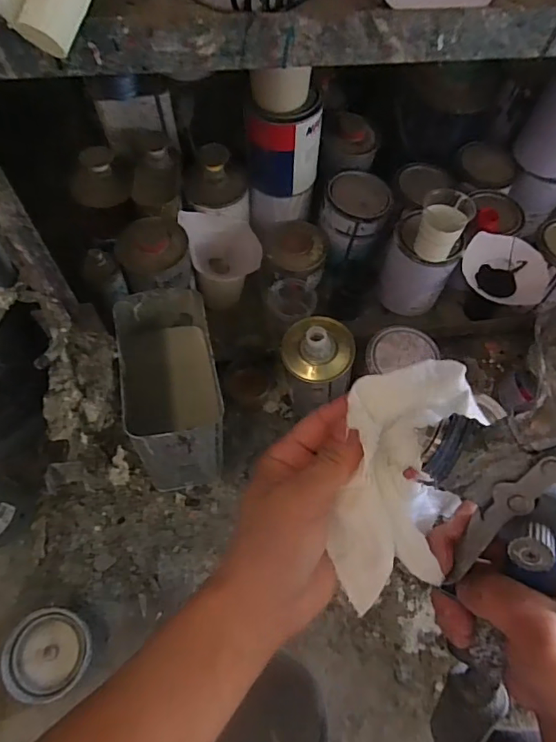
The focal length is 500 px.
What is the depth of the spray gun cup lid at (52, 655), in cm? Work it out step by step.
Endpoints: (45, 607), (45, 704)
Physical span ≈ 12.0 cm
Span in the image = 704 − 607 = 97 px
Depth = focal length × physical span / span in the image = 500 × 12.0 / 97 = 61.9 cm
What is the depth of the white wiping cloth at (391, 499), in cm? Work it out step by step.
Endpoints: (396, 370), (363, 615)
Physical span ≈ 14.0 cm
Span in the image = √((396 − 363)² + (615 − 370)²) = 247 px
Depth = focal length × physical span / span in the image = 500 × 14.0 / 247 = 28.3 cm
